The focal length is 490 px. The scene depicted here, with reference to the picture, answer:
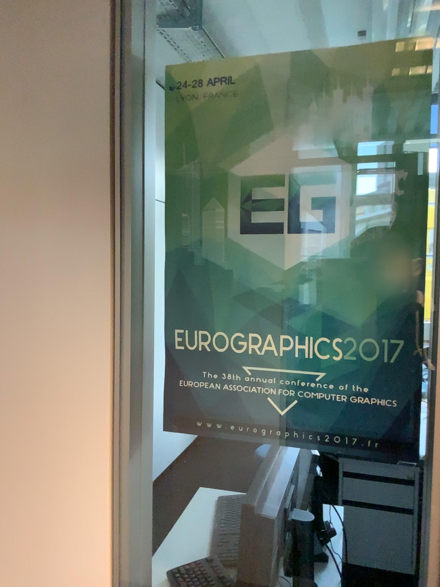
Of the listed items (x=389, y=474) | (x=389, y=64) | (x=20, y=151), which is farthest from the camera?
(x=389, y=474)

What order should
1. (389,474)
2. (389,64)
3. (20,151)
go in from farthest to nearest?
1. (389,474)
2. (20,151)
3. (389,64)

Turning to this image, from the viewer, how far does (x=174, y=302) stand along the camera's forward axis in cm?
84

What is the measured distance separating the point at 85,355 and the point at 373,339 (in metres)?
0.44

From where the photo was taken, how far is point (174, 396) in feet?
2.77

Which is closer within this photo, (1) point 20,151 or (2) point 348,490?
(1) point 20,151

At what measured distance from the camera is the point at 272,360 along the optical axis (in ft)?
2.55

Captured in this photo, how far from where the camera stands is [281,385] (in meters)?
0.77

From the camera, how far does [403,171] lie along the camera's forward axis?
2.31 ft

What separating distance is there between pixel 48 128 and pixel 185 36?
0.74 m

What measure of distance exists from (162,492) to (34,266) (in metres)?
1.62

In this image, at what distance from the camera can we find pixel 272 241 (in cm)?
77

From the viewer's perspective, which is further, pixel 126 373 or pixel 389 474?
pixel 389 474

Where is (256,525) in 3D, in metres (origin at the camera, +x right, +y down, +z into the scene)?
(0.08, 0.49, 1.01)

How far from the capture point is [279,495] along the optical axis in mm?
1033

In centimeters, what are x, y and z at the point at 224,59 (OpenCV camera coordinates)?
(1, -42, 90)

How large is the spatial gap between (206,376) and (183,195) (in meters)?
0.30

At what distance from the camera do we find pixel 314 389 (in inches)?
29.8

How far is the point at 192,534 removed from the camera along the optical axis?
1.71 m

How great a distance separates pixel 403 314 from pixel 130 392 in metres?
0.42

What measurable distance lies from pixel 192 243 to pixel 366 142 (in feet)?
1.02

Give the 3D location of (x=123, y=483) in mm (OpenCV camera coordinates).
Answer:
(-148, 305, 757)
